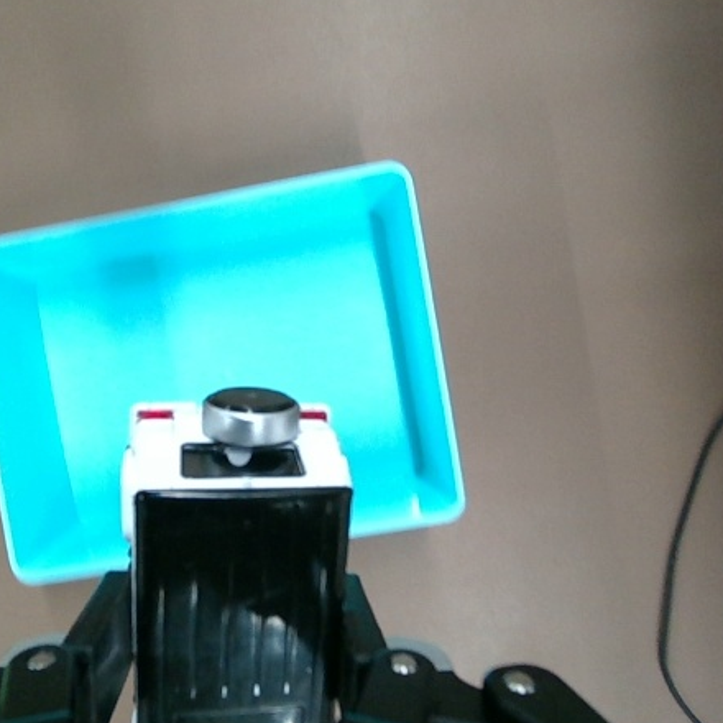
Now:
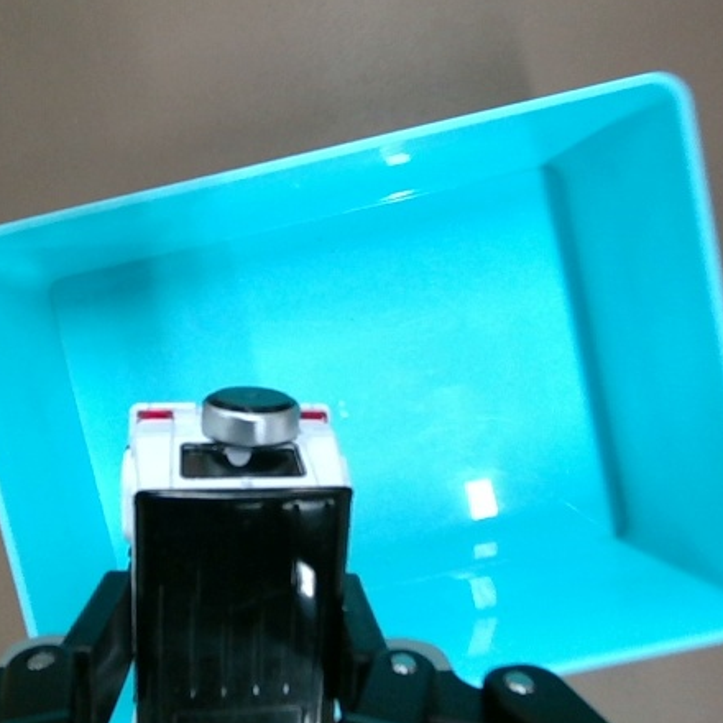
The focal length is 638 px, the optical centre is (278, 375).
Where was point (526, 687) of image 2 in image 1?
on the gripper
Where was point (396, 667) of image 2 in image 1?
on the gripper
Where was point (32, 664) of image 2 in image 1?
on the gripper
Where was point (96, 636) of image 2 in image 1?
on the gripper
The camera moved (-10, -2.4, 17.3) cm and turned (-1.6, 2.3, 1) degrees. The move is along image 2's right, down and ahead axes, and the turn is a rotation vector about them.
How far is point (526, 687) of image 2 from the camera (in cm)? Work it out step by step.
In image 1: it moves with the camera, so can't triangulate
Estimated depth ≈ 10.5 cm
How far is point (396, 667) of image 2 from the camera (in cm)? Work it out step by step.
In image 1: it moves with the camera, so can't triangulate
Estimated depth ≈ 11.3 cm
